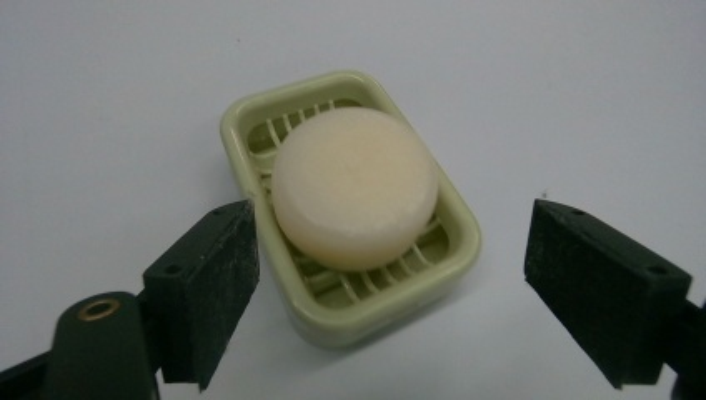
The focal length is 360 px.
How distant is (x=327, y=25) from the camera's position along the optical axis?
26.1cm

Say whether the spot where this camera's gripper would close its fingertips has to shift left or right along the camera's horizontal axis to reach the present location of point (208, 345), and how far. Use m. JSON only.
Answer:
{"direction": "left", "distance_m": 0.039}

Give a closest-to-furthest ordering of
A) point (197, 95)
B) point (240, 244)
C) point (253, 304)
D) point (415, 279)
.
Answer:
point (240, 244) < point (415, 279) < point (253, 304) < point (197, 95)

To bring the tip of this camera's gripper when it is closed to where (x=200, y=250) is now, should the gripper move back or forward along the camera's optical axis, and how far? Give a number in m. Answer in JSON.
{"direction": "back", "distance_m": 0.040}

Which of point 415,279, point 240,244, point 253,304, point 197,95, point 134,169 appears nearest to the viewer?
point 240,244

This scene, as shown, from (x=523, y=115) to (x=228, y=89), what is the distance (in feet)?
0.61

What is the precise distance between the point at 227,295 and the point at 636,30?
1.185ft

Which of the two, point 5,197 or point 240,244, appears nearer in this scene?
point 240,244

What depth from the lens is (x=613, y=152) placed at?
0.22 meters

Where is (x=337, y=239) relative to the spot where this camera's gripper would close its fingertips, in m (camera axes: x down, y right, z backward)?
(0.007, -0.016, -0.022)

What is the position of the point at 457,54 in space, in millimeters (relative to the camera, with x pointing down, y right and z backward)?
(-103, 73, -255)

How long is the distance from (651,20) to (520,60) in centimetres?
13.9

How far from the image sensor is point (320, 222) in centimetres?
13.7

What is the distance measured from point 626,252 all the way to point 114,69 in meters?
0.27

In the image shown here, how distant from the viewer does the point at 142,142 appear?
7.83 inches

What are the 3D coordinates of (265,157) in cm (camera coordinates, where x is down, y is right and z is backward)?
(-2.2, -4.4, -18.2)

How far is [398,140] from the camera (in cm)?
15.6

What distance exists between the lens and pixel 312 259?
5.88 inches

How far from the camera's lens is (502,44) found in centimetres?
26.4

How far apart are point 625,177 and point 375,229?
0.557 feet

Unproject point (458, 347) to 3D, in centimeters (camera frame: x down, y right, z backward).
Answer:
(6.4, 4.6, -15.6)

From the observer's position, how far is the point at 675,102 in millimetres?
246

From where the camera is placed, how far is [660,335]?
66 mm

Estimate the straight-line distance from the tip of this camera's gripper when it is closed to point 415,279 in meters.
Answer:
0.04

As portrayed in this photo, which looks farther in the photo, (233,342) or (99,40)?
(99,40)

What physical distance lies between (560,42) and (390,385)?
27.0cm

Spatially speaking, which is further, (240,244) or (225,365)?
(225,365)
